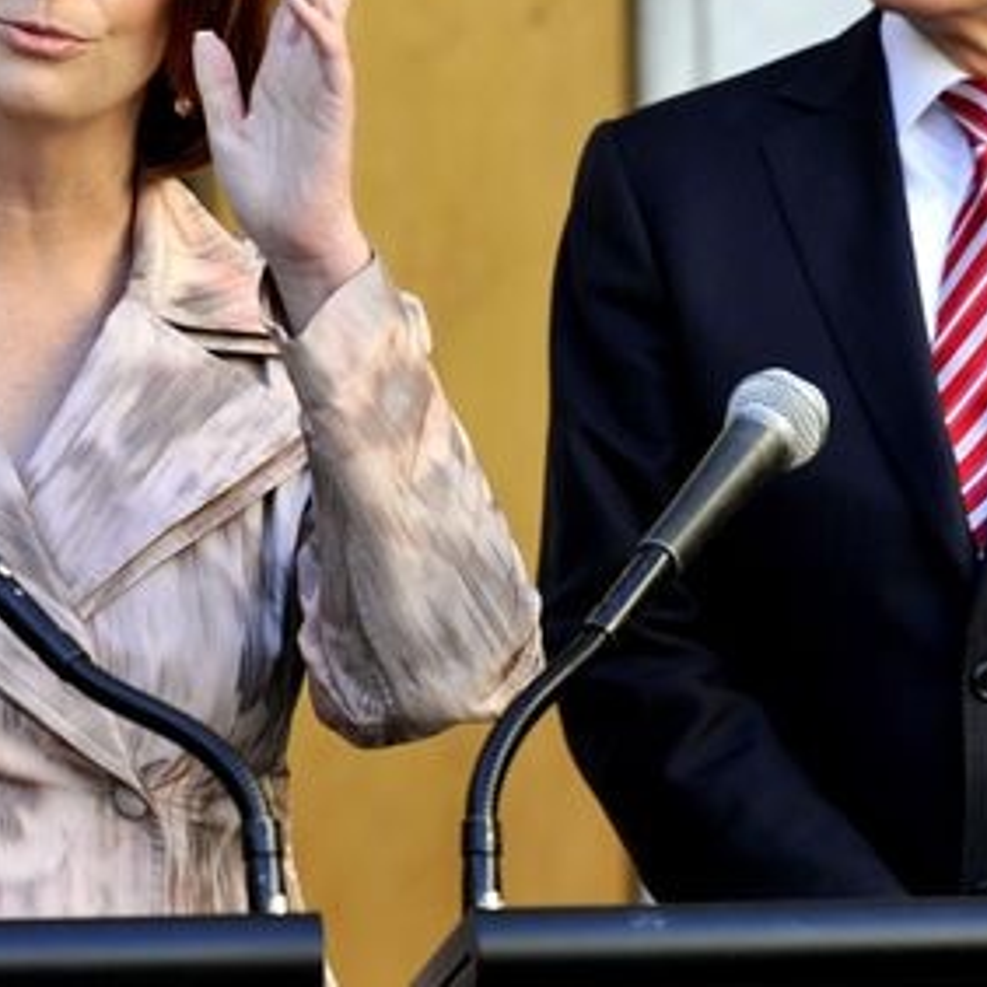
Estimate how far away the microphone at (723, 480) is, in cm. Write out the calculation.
Edges: (785, 368), (613, 636)
Real size across the view: about 18.8 cm
Size in pixels = sqrt((785 - 613)^2 + (636 - 368)^2) = 318 px
Focal length: about 9720 px
Depth = focal length * real size / size in pixels = 9720 * 18.8 / 318 = 574.6 cm
